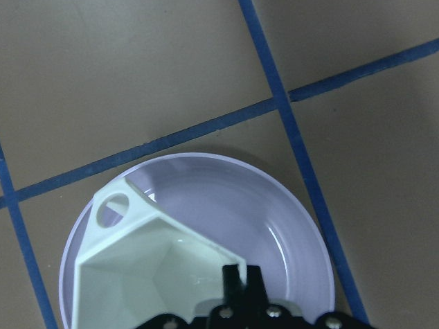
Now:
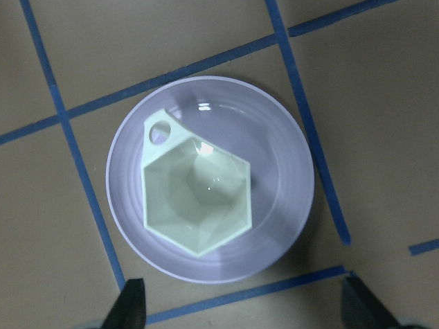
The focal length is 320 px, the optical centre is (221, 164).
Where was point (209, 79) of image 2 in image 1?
[194, 154]
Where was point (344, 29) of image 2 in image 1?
[357, 92]
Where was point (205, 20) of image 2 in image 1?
[189, 82]
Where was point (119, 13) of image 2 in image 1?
[84, 74]
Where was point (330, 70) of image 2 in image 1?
[343, 140]
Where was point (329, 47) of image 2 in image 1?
[340, 113]
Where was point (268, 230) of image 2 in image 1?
out of view
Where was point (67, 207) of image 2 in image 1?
[12, 316]
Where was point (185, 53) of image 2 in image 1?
[165, 121]
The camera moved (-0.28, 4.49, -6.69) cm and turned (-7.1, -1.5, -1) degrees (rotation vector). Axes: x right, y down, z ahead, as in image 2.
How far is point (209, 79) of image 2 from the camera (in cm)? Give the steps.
In image 1: (194, 154)
Lens distortion: small
Corrected for the turn = (194, 154) rotated by (7.1, 1.5, 1) degrees = (203, 114)
Parallax in y = 114 − 79 = 35 px
Pixels from centre = 114 − 164 = -50 px
Depth = (focal length × move down − pixels from centre × move ahead) ÷ parallax = (320 × 4.49 − (-50) × (-6.69)) ÷ 35 = (1436.8 − 334.5) ÷ 35 = 1102.3 ÷ 35 = 31.5 cm
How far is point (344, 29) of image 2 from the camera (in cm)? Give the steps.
In image 1: (357, 92)
Lens distortion: small
Corrected for the turn = (357, 92) rotated by (7.1, 1.5, 1) degrees = (374, 50)
Parallax in x = 374 − 344 = 30 px
Pixels from centre = 374 − 221 = 153 px
Depth = (focal length × move right − pixels from centre × move ahead) ÷ parallax = (320 × (-0.28) − 153 × (-6.69)) ÷ 30 = (-89.6 − (-1023.57)) ÷ 30 = 933.97 ÷ 30 = 31.1 cm
